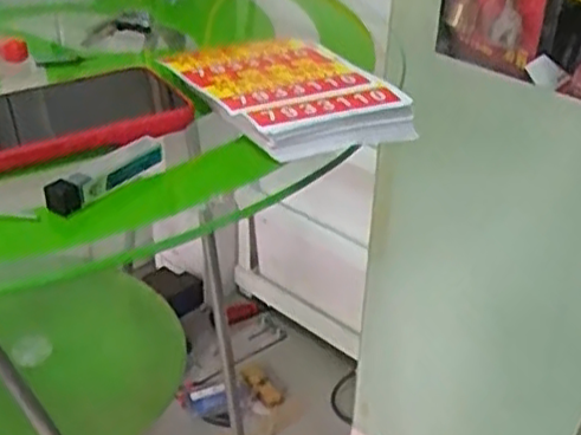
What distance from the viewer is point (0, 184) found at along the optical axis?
392 mm

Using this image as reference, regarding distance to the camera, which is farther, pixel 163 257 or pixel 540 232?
pixel 163 257

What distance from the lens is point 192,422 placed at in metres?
1.082

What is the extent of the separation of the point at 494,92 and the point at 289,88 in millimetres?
293

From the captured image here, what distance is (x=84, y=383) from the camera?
768 mm

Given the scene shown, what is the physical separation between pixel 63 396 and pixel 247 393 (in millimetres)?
421

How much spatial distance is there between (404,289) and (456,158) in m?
0.173

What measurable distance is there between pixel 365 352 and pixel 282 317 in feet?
1.426

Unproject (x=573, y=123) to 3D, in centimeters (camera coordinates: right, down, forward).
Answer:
(24.2, -8.0, 66.8)

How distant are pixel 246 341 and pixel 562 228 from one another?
0.642 meters

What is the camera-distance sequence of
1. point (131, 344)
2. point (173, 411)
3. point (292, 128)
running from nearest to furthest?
point (292, 128), point (131, 344), point (173, 411)

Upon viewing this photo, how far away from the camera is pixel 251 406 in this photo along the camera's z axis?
3.668 ft

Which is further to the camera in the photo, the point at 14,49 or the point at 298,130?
the point at 14,49

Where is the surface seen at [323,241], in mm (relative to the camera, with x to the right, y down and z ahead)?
(49, 36, 1163)

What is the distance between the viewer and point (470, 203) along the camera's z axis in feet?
2.426

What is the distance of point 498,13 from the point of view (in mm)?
655

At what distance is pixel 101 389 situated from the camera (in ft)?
2.559

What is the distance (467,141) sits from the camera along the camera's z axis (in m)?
0.713

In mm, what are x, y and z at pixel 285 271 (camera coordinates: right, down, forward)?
(-8, 88, 1287)

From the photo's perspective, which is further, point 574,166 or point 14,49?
point 574,166

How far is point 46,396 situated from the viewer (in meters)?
0.753

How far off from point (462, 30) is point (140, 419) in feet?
1.638

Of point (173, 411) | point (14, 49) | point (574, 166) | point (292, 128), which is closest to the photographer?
point (292, 128)
